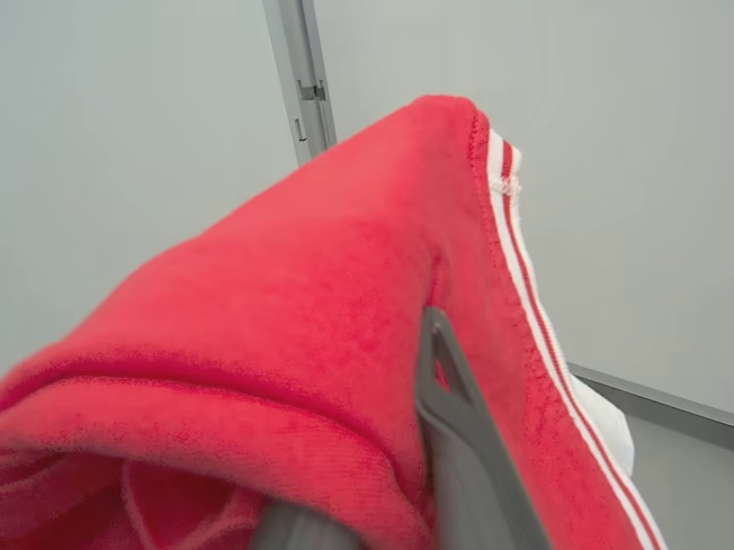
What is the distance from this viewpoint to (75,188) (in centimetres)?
66.8

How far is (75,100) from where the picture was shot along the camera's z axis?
25.31 inches

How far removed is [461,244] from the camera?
143 millimetres

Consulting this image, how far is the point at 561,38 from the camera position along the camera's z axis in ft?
2.139

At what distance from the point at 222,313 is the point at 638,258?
72.1 centimetres

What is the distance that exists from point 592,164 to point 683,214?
122 mm

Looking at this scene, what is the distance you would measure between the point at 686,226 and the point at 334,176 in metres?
0.639

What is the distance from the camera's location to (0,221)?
24.33 inches

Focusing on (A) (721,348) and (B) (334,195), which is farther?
(A) (721,348)

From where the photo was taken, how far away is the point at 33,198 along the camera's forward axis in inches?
25.08

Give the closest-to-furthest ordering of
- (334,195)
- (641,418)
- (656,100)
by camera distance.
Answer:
(334,195) → (656,100) → (641,418)

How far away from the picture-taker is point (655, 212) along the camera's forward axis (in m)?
0.663

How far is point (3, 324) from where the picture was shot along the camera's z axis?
64.8 cm

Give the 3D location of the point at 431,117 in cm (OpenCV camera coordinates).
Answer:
(2.0, -4.9, 17.1)

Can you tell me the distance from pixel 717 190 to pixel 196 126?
2.138ft

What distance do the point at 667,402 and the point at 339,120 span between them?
0.670 m

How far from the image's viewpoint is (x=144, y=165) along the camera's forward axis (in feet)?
2.353

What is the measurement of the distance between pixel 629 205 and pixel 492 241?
23.79 inches

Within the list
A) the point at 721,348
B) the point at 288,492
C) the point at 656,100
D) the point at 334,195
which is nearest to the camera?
the point at 288,492

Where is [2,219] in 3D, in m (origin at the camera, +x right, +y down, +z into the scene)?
(-0.407, -0.061, 0.619)

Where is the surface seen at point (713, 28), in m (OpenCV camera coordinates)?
(0.354, -0.252, 0.548)

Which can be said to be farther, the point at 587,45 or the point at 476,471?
the point at 587,45

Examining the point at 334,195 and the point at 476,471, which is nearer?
the point at 476,471
